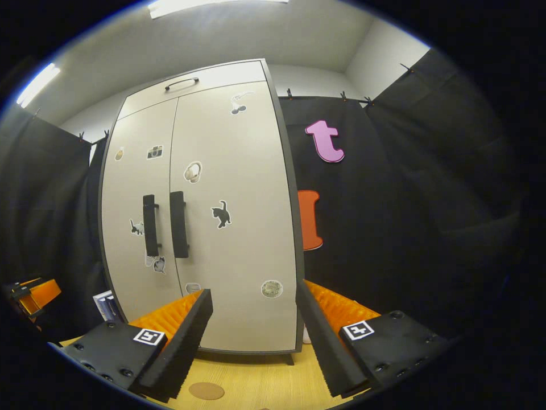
How far apart are the spot at pixel <350, 148> and the spot at pixel <231, 190> in real space, point to point?
~78.4cm

Could you estimate how much farther the spot at pixel <134, 127> is from the camera than the spot at pixel <187, 300>?
~24.3cm

Would the spot at pixel <231, 190> be farther from the viewpoint than the spot at pixel <350, 148>?
no

Which of the spot at pixel <242, 112> or the spot at pixel <338, 155> is the shorter distance from the camera?
the spot at pixel <242, 112>

Where along the depth axis is the spot at pixel <187, 244>, counting from the camera?
~32.5cm

Kindly provide the distance between the spot at pixel <242, 112> and the spot at pixel <338, 155>.
~64.9cm

Could you tell me how far apart the spot at pixel <134, 127> and the spot at pixel <187, 300> really are?
~52.3cm

